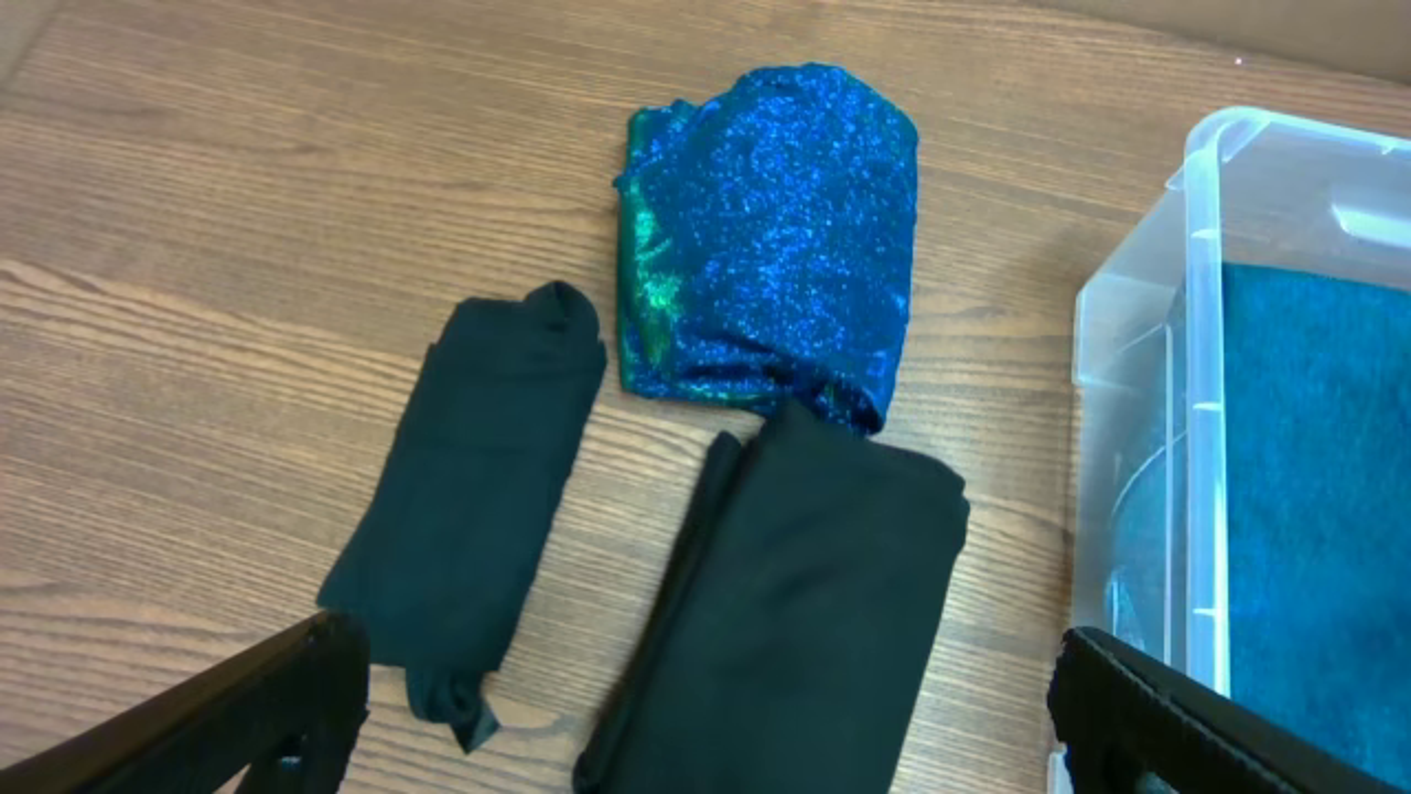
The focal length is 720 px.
(1) the depth at the sparkly blue cloth near (766, 184)? Round it.
Solution: 38 cm
(2) dist the sparkly blue cloth near (766, 184) to the smaller black cloth near (428, 581)? Round it.
Solution: 26 cm
(3) i need the depth for the container
Round it.
Solution: 35 cm
(4) How wide must the gripper open to fit around the sparkly blue cloth near (766, 184)? Round it.
Solution: 16 cm
